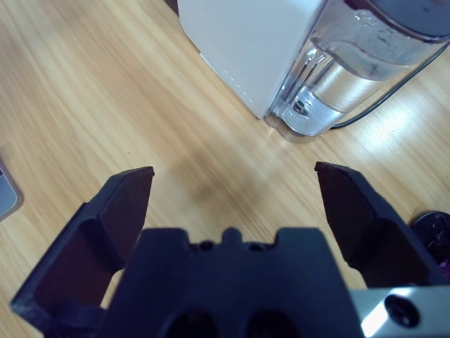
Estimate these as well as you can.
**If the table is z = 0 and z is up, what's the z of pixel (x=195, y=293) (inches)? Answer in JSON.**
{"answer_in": 8}

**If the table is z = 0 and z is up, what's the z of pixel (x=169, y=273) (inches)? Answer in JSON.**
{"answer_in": 8}

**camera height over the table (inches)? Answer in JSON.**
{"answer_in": 10}

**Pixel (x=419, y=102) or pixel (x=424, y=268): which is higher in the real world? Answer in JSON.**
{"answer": "pixel (x=424, y=268)"}

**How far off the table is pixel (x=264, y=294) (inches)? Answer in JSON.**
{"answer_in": 8}

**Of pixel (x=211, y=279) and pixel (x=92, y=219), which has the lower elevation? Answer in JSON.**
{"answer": "pixel (x=92, y=219)"}

